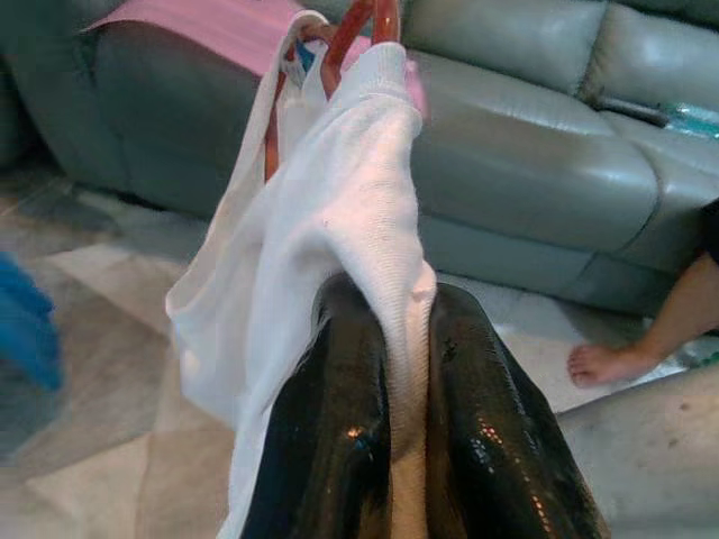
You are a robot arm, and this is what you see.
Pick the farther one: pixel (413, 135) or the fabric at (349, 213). pixel (413, 135)
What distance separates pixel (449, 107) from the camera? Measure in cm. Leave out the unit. 88
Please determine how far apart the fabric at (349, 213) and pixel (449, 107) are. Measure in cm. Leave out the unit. 86
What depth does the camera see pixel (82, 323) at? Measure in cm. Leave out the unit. 87
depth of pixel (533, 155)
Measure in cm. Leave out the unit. 87
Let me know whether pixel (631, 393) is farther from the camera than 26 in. No.
